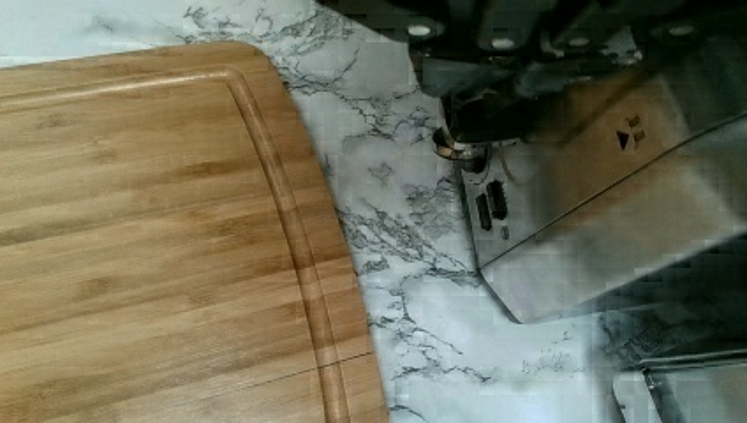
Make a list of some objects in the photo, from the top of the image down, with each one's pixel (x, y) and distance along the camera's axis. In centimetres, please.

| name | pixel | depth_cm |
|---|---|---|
| shiny metal object | [471, 159] | 23.5 |
| shiny metal object | [633, 175] | 14.5 |
| wooden cutting board | [173, 247] | 24.0 |

